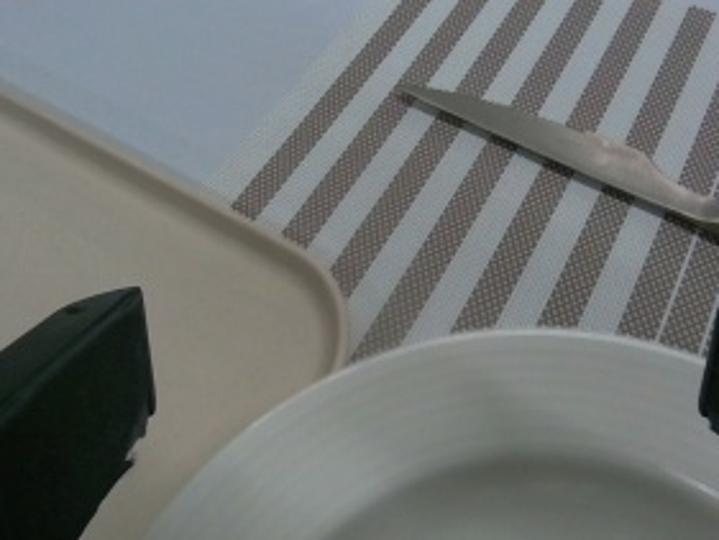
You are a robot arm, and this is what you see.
Nearer to camera: the surface at (633, 520), or the surface at (546, 267)? -> The surface at (633, 520).
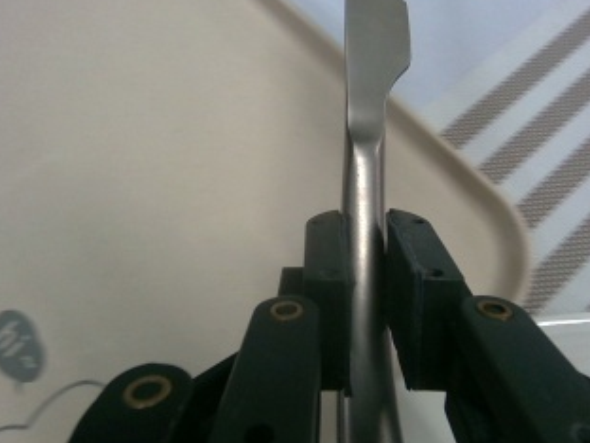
Nearer to camera: the surface at (485, 356), or the surface at (405, 53)? -> The surface at (485, 356).
